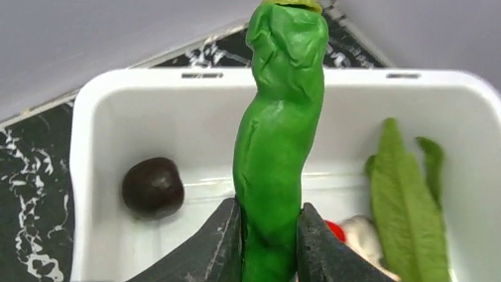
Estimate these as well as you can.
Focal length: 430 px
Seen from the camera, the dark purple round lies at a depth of 0.428 meters.
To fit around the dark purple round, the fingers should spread 0.059 meters.
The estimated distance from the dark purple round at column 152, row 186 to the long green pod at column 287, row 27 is 0.343 meters.
